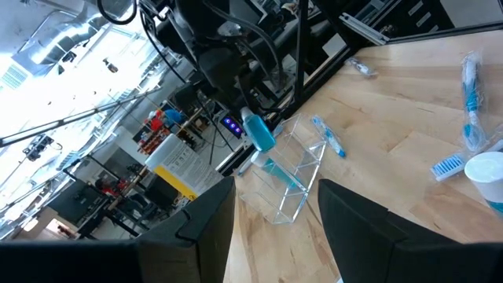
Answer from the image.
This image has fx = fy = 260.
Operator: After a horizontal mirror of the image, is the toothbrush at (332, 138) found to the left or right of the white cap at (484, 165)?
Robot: right
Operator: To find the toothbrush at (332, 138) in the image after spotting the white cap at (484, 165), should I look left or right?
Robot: left
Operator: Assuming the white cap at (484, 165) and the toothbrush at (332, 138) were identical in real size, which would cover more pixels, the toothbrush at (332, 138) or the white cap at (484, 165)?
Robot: the white cap
